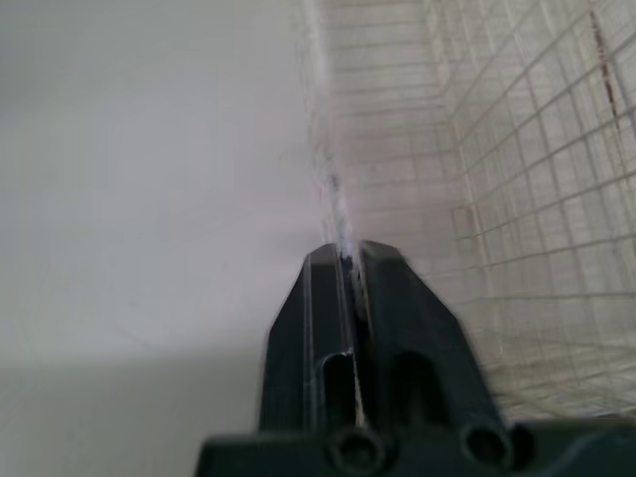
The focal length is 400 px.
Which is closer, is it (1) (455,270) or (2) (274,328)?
(2) (274,328)

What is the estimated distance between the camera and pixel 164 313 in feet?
0.59

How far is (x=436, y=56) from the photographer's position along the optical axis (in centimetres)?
21.2

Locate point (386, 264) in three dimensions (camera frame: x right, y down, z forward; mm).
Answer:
(13, 5, 76)

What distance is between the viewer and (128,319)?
0.585 feet

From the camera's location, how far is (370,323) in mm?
67

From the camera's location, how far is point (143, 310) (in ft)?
0.59

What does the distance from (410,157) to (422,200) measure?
0.02m

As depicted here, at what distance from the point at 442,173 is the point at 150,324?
15.8 cm

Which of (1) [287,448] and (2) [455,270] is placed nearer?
(1) [287,448]

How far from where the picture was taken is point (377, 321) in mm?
66

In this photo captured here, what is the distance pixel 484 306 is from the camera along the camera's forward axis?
0.614 feet

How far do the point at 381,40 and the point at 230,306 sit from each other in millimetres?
161

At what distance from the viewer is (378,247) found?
8.2cm

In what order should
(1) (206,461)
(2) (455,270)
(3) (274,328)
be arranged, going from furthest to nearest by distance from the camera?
1. (2) (455,270)
2. (3) (274,328)
3. (1) (206,461)

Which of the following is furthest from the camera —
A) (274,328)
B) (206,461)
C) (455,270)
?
(455,270)

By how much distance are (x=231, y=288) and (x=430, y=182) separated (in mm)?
111

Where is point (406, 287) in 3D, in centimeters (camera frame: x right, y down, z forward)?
(1.6, 0.9, 7.1)

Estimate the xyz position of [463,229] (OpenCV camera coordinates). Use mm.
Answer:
(72, -5, 195)

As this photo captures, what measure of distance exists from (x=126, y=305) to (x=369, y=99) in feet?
0.51

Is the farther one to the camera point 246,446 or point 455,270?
point 455,270

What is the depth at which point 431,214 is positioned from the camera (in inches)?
7.69

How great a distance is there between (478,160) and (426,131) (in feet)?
0.10
